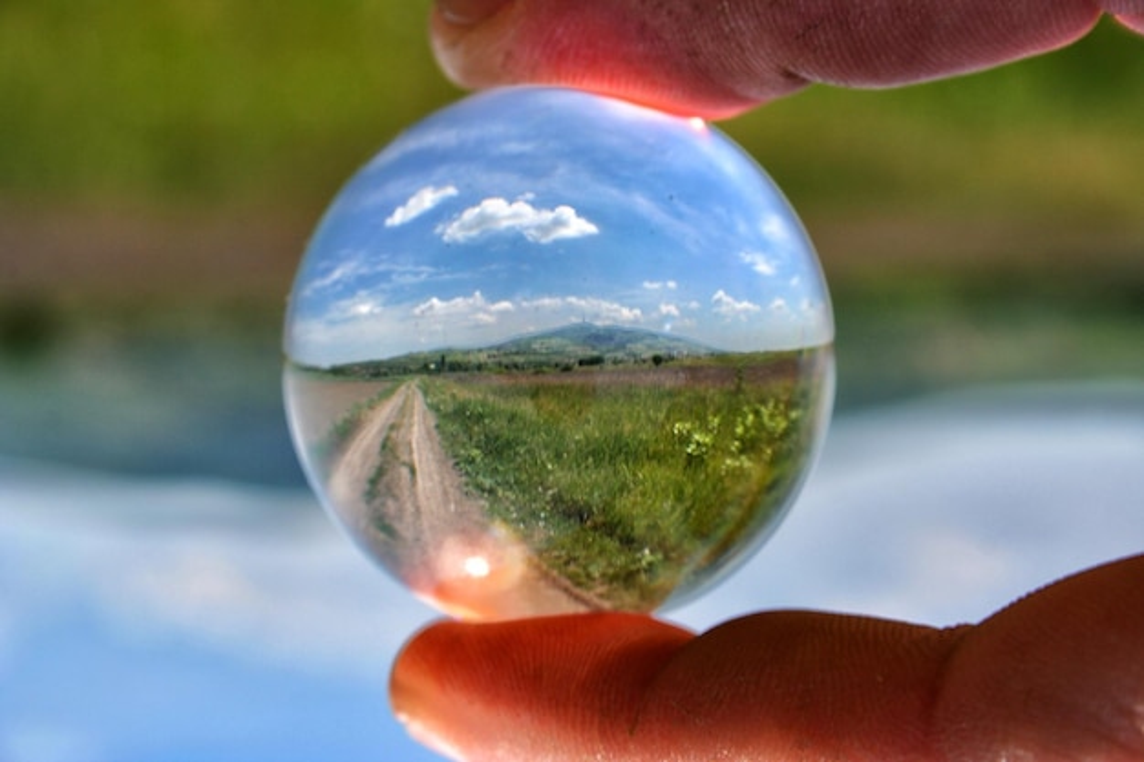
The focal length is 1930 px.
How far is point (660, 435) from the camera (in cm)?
15.7
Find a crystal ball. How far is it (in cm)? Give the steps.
Pixel: (560, 357)
Edges: (286, 384), (828, 329)
Apparent size = √((828 − 286)² + (384 − 329)²) = 545 px
Real size ≈ 4.5 cm
Distance = focal length × real size ÷ apparent size = 1930 × 4.5 ÷ 545 = 15.9 cm
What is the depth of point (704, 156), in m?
0.17
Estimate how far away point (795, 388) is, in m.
0.17
